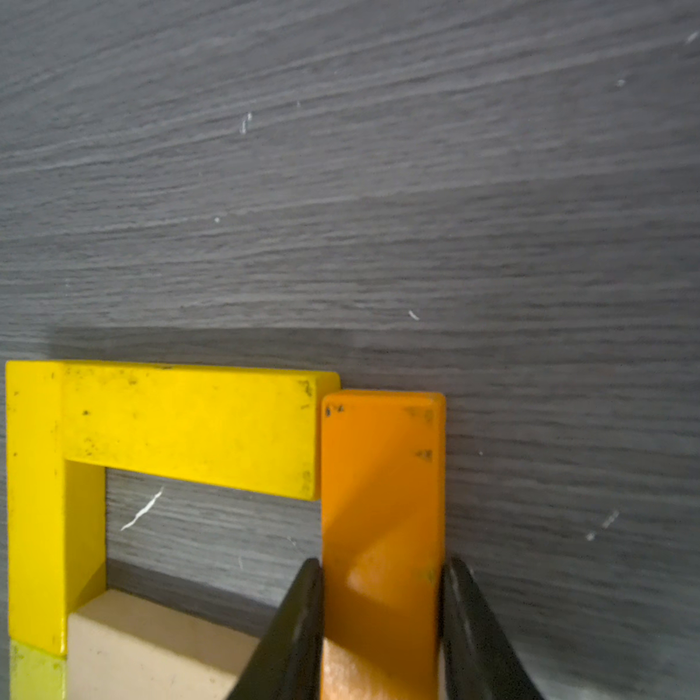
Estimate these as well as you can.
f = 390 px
**How far does the tan crossbar at <140, 643> sit to either side of the jaws, in cm?**
left: 7.6

**To center the orange block at <382, 485> on the gripper's axis, what sideways and vertical motion is required, in cm?**
left: 0.2; up: 2.6

**How much reach is still needed along the approach axis to get level with the tan crossbar at <140, 643>, in cm? Digits only.**
0.5

**How far do you have to raise or lower the gripper, in its own frame, to point straight at the tan crossbar at <140, 643>, in cm?**
down: 3.7

